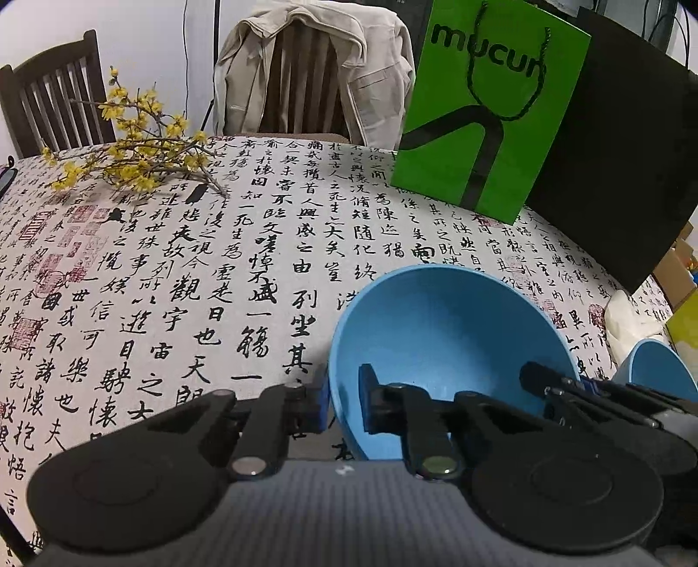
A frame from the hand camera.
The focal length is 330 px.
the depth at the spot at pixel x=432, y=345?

I'd say 22.6 centimetres.

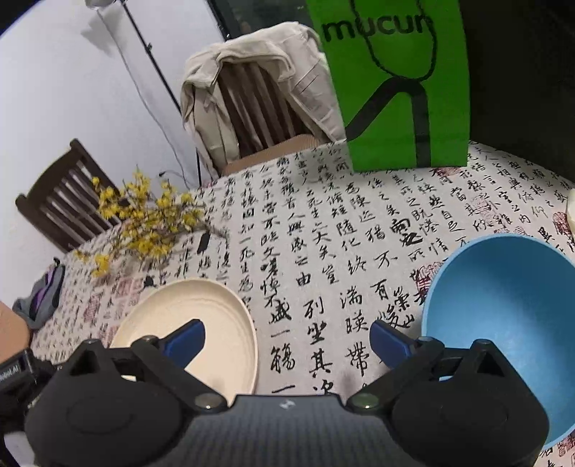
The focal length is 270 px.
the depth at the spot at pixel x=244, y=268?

I'd say 31.3 centimetres.

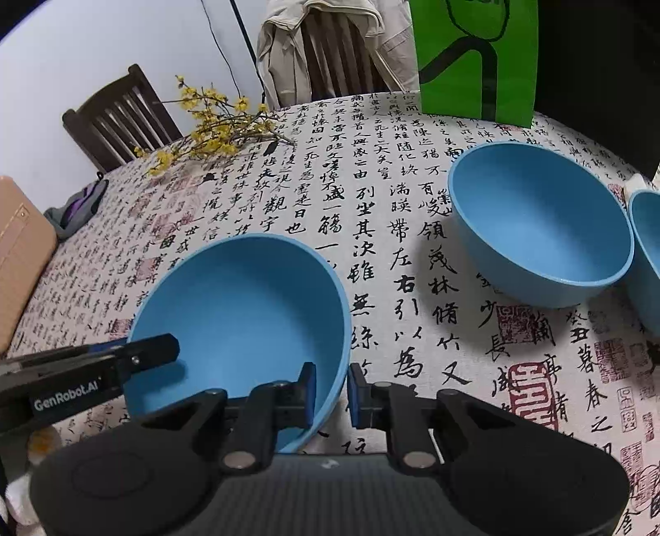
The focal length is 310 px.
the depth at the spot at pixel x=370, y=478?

I'd say 5.1 centimetres.

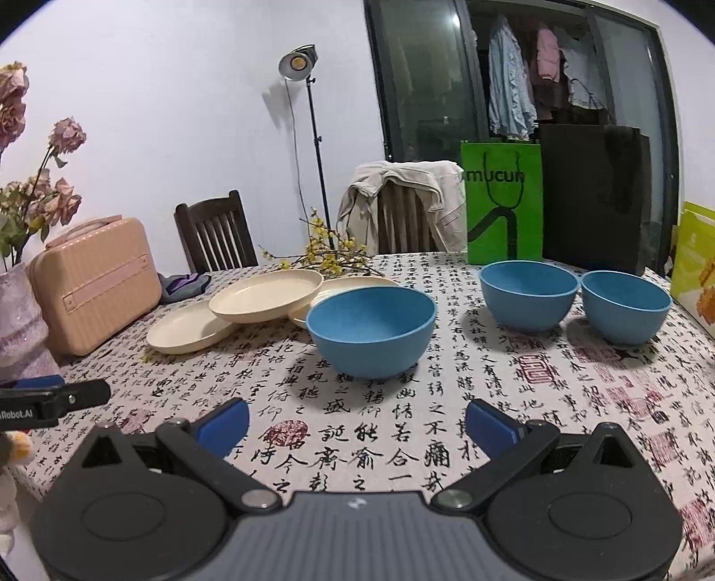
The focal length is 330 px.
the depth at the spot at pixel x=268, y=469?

I'd say 28.0 centimetres.

